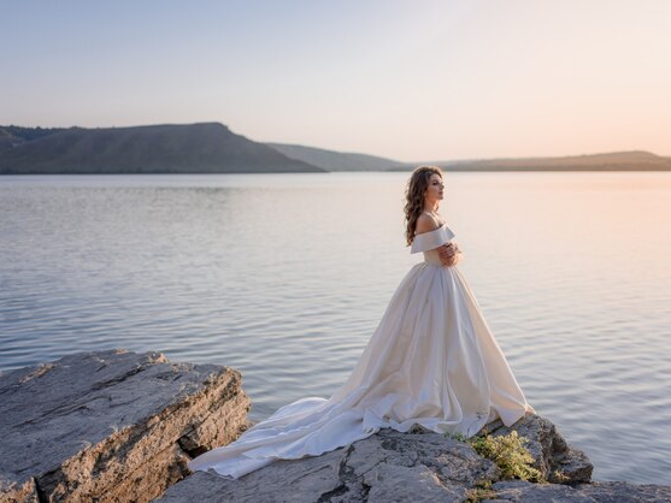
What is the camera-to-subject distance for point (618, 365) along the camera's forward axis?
11.8 meters

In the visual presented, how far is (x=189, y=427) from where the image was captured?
6754 mm

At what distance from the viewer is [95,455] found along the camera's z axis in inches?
229

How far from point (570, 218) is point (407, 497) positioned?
42.4 metres

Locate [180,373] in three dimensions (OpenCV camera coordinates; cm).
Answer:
(-160, 126, 730)

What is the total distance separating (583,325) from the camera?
1458 centimetres

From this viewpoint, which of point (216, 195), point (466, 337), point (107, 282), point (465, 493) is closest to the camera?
point (465, 493)

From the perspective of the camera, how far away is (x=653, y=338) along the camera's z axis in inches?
536

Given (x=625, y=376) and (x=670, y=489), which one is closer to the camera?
(x=670, y=489)

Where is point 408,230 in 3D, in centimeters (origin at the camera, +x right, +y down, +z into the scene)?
(74, -21, 712)

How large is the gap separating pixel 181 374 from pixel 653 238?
1173 inches

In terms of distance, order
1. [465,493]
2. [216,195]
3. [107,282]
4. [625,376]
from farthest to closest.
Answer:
1. [216,195]
2. [107,282]
3. [625,376]
4. [465,493]

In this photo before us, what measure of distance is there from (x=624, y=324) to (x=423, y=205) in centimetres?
961

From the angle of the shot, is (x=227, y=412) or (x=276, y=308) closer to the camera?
(x=227, y=412)

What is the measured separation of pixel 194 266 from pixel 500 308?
10.6 m

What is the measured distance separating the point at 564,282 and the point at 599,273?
8.13 ft

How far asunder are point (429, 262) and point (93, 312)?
10530mm

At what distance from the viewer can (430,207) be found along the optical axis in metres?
7.04

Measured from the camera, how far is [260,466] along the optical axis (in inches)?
236

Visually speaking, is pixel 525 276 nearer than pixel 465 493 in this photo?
No

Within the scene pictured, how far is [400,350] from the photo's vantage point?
22.3 feet

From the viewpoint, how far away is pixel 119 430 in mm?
6030

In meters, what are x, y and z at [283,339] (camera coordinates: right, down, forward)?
(-0.96, 1.64, 13.11)
